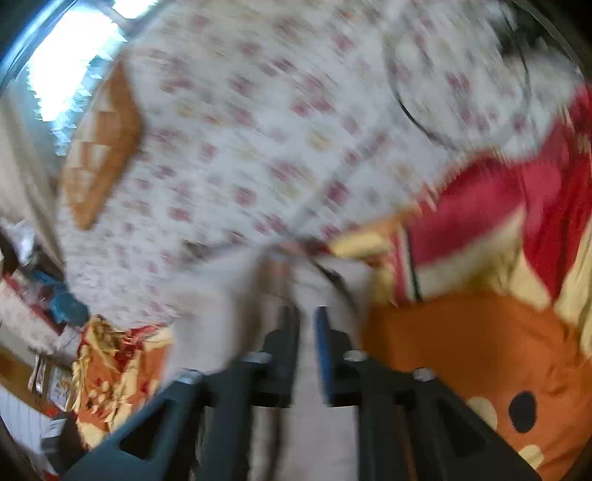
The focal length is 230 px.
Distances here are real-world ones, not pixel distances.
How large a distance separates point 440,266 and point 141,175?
48.1 cm

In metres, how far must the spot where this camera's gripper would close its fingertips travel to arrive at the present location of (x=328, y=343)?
0.042

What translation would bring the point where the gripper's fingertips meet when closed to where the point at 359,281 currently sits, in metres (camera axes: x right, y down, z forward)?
(0.054, -0.010, 0.076)

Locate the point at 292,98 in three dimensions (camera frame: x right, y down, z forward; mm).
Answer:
(-10, -199, 245)

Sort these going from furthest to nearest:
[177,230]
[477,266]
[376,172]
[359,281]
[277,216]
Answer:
[177,230] → [277,216] → [376,172] → [359,281] → [477,266]

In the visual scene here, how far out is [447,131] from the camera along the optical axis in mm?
198

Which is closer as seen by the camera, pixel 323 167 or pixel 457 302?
pixel 457 302

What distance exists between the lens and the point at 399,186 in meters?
0.247

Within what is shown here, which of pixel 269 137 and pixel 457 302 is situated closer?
pixel 457 302

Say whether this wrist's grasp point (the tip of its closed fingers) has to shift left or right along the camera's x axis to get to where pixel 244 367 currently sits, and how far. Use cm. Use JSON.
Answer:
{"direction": "left", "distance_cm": 2.1}

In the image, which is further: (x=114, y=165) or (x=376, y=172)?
(x=114, y=165)

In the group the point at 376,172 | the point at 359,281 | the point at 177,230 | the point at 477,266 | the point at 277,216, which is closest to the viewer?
the point at 477,266

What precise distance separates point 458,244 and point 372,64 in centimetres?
23.0

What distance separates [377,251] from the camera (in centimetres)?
22.5

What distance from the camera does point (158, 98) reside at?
0.259 m

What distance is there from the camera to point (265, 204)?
284 mm

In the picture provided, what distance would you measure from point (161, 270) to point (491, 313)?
48.0 cm

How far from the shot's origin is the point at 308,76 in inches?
9.11

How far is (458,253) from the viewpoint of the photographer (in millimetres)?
157

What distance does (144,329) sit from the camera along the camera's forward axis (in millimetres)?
473

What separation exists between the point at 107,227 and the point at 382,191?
0.589 metres

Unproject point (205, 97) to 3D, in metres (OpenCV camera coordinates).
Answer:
(-0.143, -0.237, 0.265)

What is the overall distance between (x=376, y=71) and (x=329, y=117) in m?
0.089

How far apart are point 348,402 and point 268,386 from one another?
2.8 centimetres

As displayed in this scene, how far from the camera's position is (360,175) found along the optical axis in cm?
24.9

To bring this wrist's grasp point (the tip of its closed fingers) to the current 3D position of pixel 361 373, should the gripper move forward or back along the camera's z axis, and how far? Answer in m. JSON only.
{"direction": "back", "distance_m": 0.062}

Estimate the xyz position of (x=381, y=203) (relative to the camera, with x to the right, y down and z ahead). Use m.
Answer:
(0.100, -0.060, 0.262)
